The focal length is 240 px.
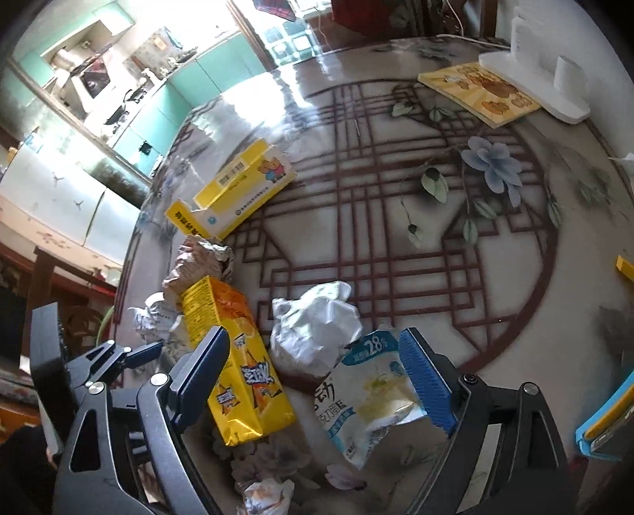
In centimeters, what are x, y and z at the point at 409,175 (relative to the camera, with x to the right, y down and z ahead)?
(9.5, -8.3, 21.6)

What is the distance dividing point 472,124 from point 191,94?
2.92m

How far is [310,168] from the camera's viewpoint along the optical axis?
0.877 ft

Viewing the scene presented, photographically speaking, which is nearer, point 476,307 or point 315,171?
point 476,307

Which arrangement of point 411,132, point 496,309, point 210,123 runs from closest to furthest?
point 496,309, point 411,132, point 210,123

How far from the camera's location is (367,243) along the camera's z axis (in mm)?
207

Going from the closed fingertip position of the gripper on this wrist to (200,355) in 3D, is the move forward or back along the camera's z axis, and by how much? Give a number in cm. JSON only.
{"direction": "back", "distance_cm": 4.2}

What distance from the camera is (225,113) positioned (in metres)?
0.44

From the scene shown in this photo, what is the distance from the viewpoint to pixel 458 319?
0.511 feet

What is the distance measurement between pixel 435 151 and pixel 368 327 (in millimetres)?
191

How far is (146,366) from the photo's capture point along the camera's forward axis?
25.5cm

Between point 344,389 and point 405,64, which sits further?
point 405,64

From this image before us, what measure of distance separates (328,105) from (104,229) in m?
1.76

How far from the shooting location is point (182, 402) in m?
0.07

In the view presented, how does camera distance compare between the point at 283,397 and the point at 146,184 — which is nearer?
the point at 283,397

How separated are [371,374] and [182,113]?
2.93 meters

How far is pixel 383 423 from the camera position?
13.0cm

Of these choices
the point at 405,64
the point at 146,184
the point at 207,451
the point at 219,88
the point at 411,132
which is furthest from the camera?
the point at 219,88

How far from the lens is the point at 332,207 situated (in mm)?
235

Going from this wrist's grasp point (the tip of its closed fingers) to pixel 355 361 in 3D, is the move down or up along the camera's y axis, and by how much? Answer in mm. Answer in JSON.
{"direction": "down", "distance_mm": 34}

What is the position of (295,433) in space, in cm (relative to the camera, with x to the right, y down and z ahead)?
(-1.4, 14.5, 16.5)

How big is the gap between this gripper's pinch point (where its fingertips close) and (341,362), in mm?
51

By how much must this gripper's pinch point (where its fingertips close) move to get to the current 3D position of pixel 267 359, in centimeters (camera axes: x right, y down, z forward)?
(-3.9, 4.8, 6.1)

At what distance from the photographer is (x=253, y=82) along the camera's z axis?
464 millimetres

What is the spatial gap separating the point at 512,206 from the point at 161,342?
37.0 centimetres

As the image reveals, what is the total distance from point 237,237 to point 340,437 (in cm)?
22.6

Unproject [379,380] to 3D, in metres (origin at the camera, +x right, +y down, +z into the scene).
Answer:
(0.046, 0.084, 0.149)
